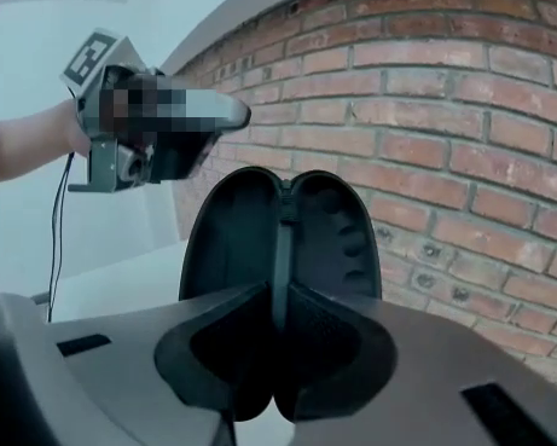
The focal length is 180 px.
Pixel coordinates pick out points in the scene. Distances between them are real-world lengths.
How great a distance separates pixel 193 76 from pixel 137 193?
33.86 inches

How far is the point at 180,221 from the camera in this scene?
1.223 meters

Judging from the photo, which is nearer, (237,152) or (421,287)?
(421,287)

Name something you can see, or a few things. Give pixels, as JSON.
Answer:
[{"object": "glasses case", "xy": [282, 231]}, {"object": "brick wall", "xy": [493, 146]}]

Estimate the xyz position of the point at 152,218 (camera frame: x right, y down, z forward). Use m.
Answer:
(-0.912, -0.010, 1.180)

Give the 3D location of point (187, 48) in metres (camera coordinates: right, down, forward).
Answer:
(-0.342, -0.626, 0.445)

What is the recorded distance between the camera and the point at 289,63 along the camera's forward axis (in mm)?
335

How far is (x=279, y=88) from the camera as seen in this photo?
0.378 meters

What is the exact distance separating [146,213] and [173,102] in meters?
1.340

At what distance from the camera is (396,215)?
30.2cm

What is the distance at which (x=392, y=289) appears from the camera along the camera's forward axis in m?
0.349

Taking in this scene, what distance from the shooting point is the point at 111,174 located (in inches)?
4.80

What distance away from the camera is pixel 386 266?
344 mm

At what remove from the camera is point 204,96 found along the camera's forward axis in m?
0.114

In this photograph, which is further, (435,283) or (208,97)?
(435,283)

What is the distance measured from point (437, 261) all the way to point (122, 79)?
0.483 metres

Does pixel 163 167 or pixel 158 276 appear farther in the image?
pixel 158 276

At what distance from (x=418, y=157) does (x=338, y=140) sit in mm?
153
